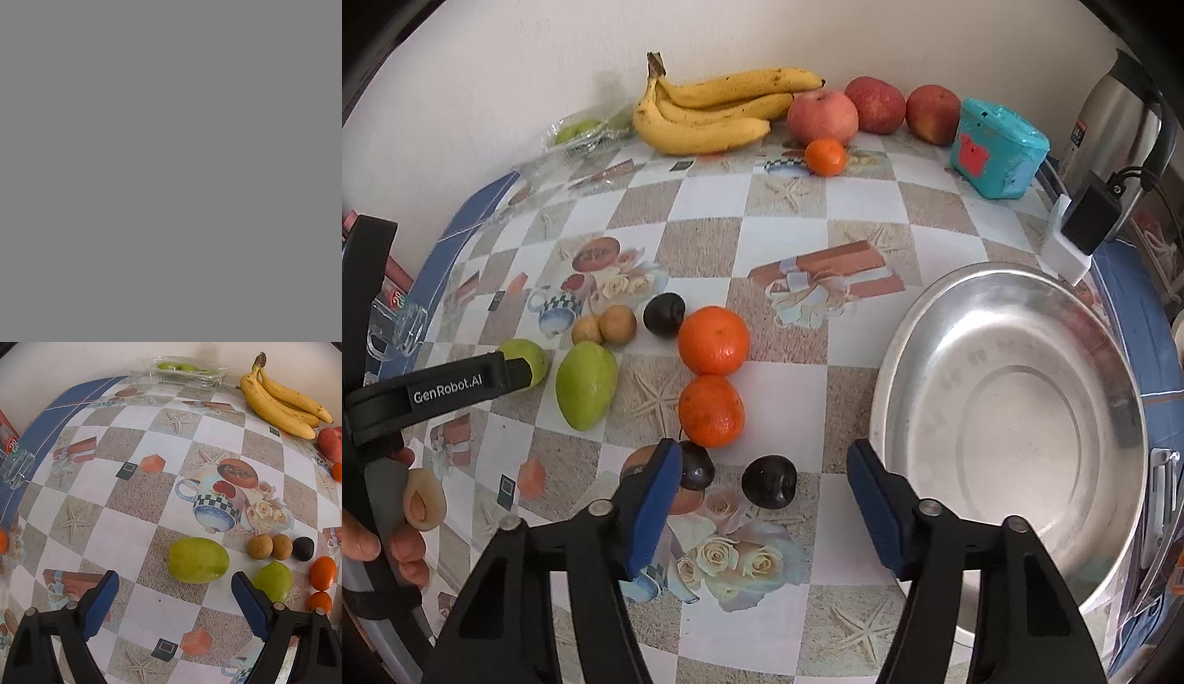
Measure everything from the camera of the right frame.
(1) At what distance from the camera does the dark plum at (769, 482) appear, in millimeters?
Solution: 142
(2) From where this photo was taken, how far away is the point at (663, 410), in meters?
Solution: 0.183
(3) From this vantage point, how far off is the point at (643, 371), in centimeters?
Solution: 19.5
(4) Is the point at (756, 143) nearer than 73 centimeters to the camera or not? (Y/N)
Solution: Y
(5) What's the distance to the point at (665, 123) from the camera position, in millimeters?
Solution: 273
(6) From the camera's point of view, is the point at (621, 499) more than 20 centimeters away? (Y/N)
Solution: N
